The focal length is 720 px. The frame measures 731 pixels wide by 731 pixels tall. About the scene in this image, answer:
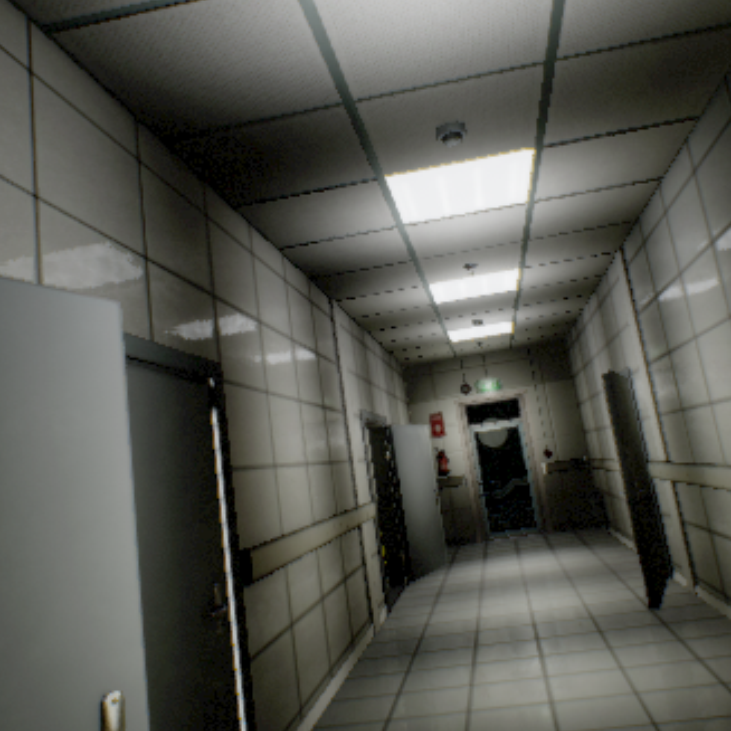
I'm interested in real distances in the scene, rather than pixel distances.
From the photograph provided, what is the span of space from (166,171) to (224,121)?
1.39 ft

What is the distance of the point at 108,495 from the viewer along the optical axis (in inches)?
73.1

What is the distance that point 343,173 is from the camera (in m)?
4.32

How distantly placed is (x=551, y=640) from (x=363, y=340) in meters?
4.50

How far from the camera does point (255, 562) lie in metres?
4.01

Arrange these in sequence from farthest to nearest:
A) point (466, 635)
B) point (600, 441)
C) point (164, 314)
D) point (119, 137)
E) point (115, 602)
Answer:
point (600, 441), point (466, 635), point (164, 314), point (119, 137), point (115, 602)

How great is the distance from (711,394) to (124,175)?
13.5 ft

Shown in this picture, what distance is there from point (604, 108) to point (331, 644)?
4.17 m

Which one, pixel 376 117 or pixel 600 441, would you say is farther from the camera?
pixel 600 441

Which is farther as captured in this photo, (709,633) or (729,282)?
(709,633)

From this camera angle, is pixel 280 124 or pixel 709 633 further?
pixel 709 633

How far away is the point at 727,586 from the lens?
554 cm

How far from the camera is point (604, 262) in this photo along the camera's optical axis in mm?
7472

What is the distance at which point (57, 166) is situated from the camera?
2680 mm

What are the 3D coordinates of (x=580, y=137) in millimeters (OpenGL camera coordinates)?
(1323, 1407, -4236)

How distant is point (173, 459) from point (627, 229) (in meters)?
4.75

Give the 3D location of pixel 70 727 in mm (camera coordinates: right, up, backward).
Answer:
(-638, -781, -1653)

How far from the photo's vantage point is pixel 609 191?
526cm

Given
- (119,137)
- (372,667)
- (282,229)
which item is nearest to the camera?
(119,137)

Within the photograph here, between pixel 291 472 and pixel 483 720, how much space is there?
196 centimetres

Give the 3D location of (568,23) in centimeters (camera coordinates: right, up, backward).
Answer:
(91, 152, -303)

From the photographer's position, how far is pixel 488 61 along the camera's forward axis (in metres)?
3.26

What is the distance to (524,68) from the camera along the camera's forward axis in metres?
3.38
